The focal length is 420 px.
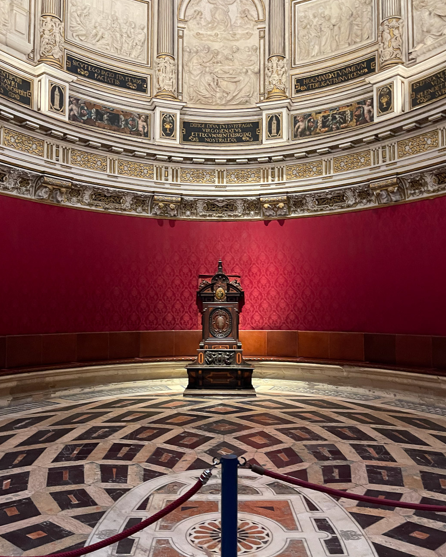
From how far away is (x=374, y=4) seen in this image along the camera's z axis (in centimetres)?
928

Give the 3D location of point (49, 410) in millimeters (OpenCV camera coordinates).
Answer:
(-2762, 2097, 6782)

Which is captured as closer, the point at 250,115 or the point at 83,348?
the point at 83,348

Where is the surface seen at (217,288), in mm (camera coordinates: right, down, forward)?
(-113, 215, 8877)

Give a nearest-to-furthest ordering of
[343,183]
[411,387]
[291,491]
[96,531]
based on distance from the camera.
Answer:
[96,531] < [291,491] < [411,387] < [343,183]

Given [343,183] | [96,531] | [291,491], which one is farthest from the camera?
[343,183]

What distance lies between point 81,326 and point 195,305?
2587 mm

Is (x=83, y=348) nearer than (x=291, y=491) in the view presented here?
No

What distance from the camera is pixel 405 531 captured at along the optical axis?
3.06 meters

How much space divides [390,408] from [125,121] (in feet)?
26.8

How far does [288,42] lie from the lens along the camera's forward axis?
10.3m

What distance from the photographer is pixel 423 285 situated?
7.98 m

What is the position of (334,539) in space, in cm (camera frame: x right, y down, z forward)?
(77, 180, 293)

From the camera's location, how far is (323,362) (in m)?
8.88

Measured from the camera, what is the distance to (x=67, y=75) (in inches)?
350

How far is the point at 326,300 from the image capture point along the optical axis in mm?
9398

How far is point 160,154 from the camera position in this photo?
9.81 meters

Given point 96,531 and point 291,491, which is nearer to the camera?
point 96,531

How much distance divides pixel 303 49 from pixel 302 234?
4.57 meters

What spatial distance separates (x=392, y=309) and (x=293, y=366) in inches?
93.8

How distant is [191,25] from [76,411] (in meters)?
9.44

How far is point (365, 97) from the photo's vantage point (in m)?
9.19

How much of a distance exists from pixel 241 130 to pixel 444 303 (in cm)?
609
